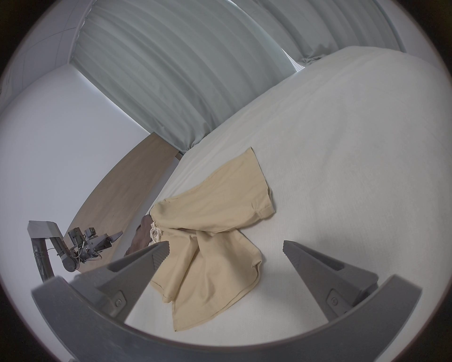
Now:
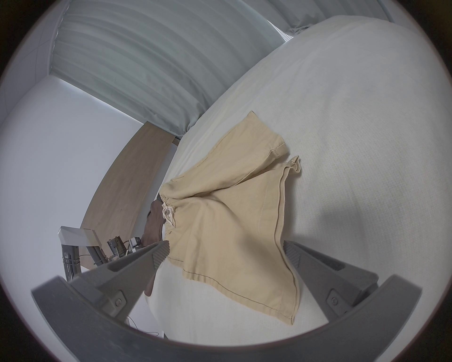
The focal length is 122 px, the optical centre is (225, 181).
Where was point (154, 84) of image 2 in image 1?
[166, 97]
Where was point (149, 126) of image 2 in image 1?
[155, 137]
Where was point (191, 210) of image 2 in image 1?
[175, 239]
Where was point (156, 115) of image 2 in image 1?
[163, 127]
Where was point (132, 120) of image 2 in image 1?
[140, 128]
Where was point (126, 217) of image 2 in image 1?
[116, 224]
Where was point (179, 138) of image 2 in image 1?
[182, 153]
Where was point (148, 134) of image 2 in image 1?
[153, 145]
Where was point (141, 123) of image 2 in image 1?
[148, 132]
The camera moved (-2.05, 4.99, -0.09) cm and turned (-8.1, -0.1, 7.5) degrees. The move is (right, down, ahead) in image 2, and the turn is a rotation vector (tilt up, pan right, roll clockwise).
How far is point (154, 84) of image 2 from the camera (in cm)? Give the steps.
Same point in image 1: (166, 97)
Lens distortion: too large to triangulate
Estimated depth ≈ 85.3 cm
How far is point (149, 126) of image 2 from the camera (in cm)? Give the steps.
Same point in image 1: (155, 137)
Lens distortion: too large to triangulate
Estimated depth ≈ 116.5 cm
